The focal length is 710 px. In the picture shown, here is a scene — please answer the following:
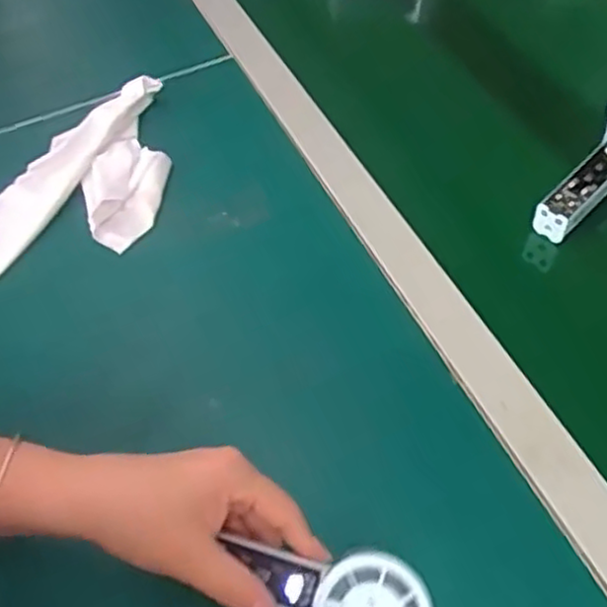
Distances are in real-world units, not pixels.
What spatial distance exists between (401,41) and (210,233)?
0.442m

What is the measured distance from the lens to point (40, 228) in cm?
59.2

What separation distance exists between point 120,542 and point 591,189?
431 millimetres

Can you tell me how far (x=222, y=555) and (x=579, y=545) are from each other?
0.225 metres

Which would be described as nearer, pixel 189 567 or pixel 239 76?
pixel 189 567

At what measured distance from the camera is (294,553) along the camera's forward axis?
1.259ft

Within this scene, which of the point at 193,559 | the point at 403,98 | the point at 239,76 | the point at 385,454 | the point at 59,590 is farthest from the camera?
the point at 403,98

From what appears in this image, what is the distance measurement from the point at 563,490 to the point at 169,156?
42.1 centimetres

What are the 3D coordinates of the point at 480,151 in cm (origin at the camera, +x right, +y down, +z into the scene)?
(24.7, -21.3, 99.4)

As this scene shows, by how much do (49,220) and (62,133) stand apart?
98mm

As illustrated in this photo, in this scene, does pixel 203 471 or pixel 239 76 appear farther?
pixel 239 76

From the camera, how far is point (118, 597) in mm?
417

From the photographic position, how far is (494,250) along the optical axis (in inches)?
41.50

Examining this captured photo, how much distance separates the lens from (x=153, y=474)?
1.210 feet

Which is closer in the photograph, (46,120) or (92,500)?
(92,500)

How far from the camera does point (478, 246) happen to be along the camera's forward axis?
1058mm

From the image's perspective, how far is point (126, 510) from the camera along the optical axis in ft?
1.158

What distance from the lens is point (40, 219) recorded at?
23.43 inches

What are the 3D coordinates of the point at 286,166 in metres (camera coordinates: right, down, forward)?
(-0.015, -0.120, 0.614)

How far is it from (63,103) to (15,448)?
40.7 cm

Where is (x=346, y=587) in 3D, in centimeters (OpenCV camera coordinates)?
(2.1, 14.2, 35.6)

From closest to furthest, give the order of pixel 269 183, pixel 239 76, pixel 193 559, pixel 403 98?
pixel 193 559 → pixel 269 183 → pixel 239 76 → pixel 403 98

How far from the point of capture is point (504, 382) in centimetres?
49.0
